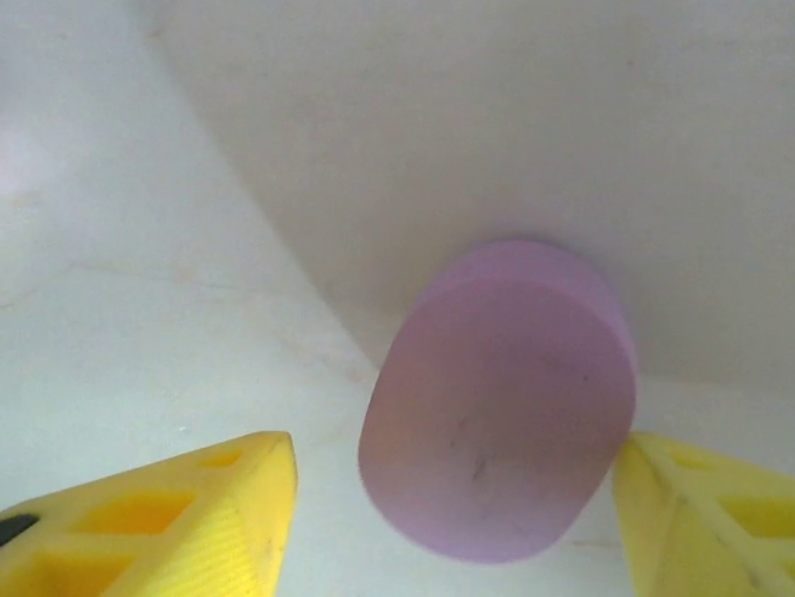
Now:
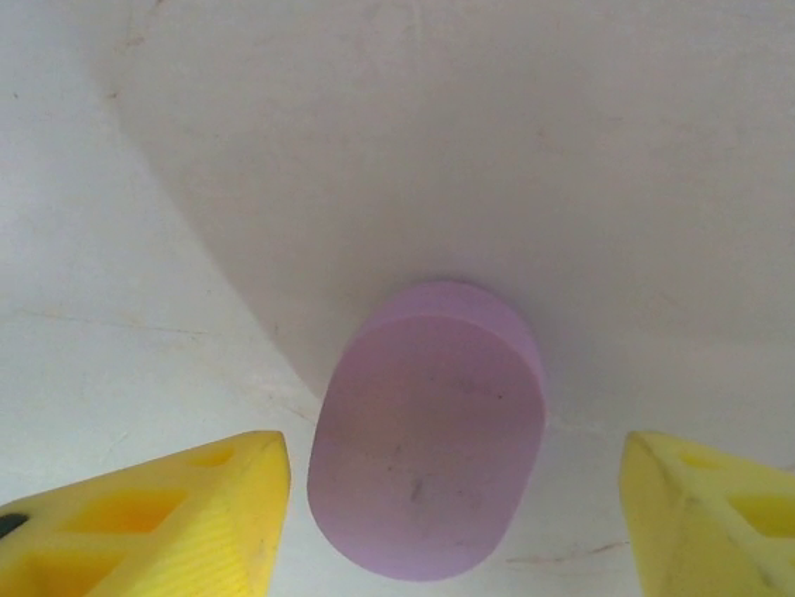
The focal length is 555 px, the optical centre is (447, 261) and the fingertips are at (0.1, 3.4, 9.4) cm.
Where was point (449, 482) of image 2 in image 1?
[512, 464]
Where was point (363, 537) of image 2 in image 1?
[419, 515]
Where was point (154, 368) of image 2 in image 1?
[205, 325]
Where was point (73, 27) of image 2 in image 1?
out of view
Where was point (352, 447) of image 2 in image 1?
[410, 419]
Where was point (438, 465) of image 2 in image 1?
[500, 445]
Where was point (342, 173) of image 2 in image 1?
[401, 115]
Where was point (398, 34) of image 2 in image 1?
out of view
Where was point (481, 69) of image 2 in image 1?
out of view
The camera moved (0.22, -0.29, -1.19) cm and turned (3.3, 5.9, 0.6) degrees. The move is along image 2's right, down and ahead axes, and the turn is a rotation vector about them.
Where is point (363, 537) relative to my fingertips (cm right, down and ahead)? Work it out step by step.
In image 1: (419, 515)
Lens distortion: small
Without the rotation = (419, 515) rotated by (-3.3, -5.9, -0.6) degrees = (362, 558)
Shift in y = 558 − 537 = 21 px
Pixels from centre = 558 − 261 = 297 px
Depth = (focal length × move down − pixels from centre × move ahead) / shift = (555 × (-0.29) − 297 × (-1.19)) / 21 = (-160.95 − (-353.43)) / 21 = 192.48 / 21 = 9.2 cm
Right of the camera = (x − centre x) × depth / focal length = (363 − 447) × 9.2 / 555 = -1.4 cm
Down from the camera = (y − centre y) × depth / focal length = (537 − 261) × 9.2 / 555 = 4.6 cm
From the fingertips = (right, down, depth) − fingertips = (-1.4, 4.6, 9.2) − (0.1, 3.4, 9.4) = (-1.5, 1.2, -0.2) cm
Between the fingers? yes
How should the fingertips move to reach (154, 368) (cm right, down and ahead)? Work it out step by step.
In image 1: (205, 325)
Lens distortion: small, but the point shifts too little to triangulate reliably
Depth ≈ 13.1 cm
Right of the camera = (x − centre x) × depth / focal length = (154 − 447) × 13.1 / 555 = -6.9 cm
Down from the camera = (y − centre y) × depth / focal length = (368 − 261) × 13.1 / 555 = 2.5 cm
From the fingertips = (right, down, depth) − fingertips = (-6.9, 2.5, 13.1) − (0.1, 3.4, 9.4) = (-7.0, -0.9, 3.7) cm
Between the fingers? no
